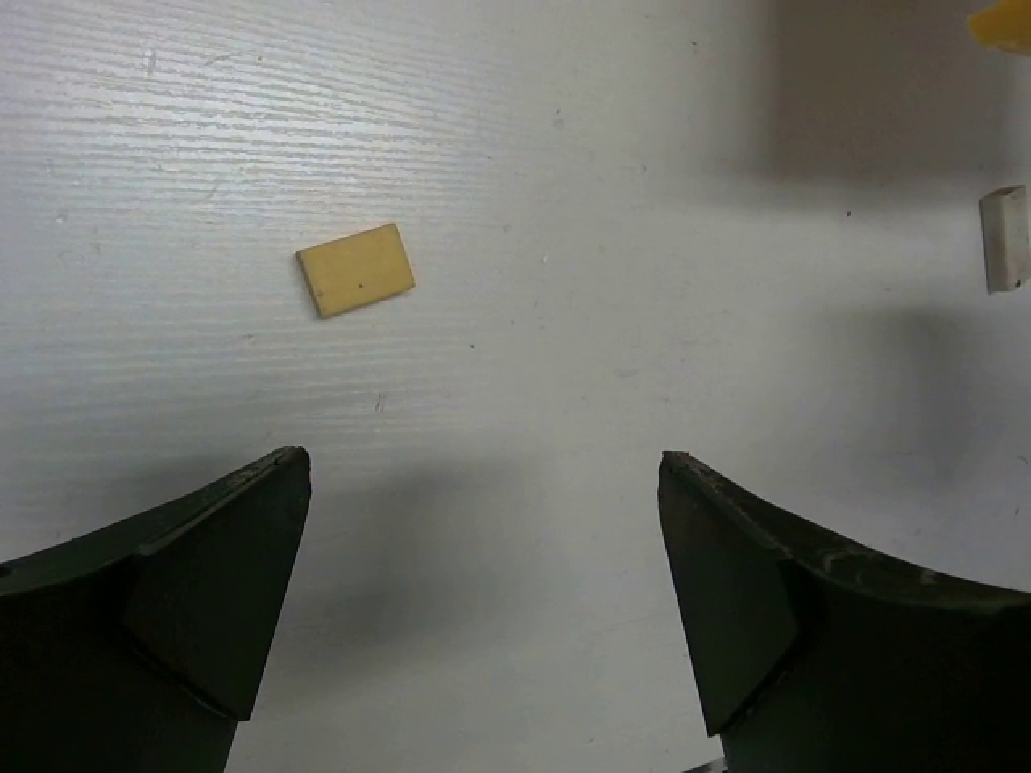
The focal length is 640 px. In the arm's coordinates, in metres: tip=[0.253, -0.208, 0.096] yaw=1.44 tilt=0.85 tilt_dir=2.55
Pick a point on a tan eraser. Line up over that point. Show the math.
Tan eraser: at (360, 269)
Where the gripper would land: (383, 408)
Offset right in the image ~ -0.009 m
Offset up in the image ~ 0.048 m
Image right, in the arm's axes = (cos(yaw), sin(yaw)) = (cos(1.44), sin(1.44)) = (0.130, 0.991)
Image up, in the arm's axes = (-sin(yaw), cos(yaw)) = (-0.991, 0.130)
Move = offset right * image right + offset up * image up = -0.009 * (0.130, 0.991) + 0.048 * (-0.991, 0.130) = (-0.049, -0.003) m
Target = tip + move = (0.253, -0.208) + (-0.049, -0.003) = (0.204, -0.211) m
Length of the move = sqrt((-0.049)**2 + (-0.003)**2) = 0.049 m
Lined up already (within 0.02 m)? 0.049 >= 0.02, so no
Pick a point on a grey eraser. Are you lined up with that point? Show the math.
Grey eraser: at (1004, 208)
Where the gripper would land: (383, 408)
Offset right in the image ~ 0.337 m
Offset up in the image ~ 0.086 m
Image right, in the arm's axes = (cos(yaw), sin(yaw)) = (cos(1.44), sin(1.44)) = (0.130, 0.991)
Image up, in the arm's axes = (-sin(yaw), cos(yaw)) = (-0.991, 0.130)
Move = offset right * image right + offset up * image up = 0.337 * (0.130, 0.991) + 0.086 * (-0.991, 0.130) = (-0.041, 0.345) m
Target = tip + move = (0.253, -0.208) + (-0.041, 0.345) = (0.212, 0.137) m
Length of the move = sqrt((-0.041)**2 + 0.345**2) = 0.347 m
Lined up (within 0.02 m)? 0.347 >= 0.02, so no
